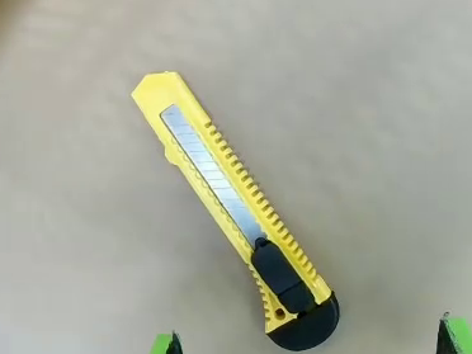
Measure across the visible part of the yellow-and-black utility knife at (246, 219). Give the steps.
Physical size ≈ 14.4 cm
Endpoints: (163, 73), (318, 345)
Size in the image = √((318 − 163)² + (345 − 73)²) = 313 px
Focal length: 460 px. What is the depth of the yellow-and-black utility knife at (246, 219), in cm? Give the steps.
Distance from the camera = focal length × physical size ÷ size in the image = 460 × 14.4 ÷ 313 = 21.2 cm
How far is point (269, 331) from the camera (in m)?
0.211
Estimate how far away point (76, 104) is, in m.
0.196
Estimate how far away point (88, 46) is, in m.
0.189
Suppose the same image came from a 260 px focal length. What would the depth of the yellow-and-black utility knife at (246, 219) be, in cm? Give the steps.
Distance from the camera = focal length × physical size ÷ size in the image = 260 × 14.4 ÷ 313 = 12.0 cm
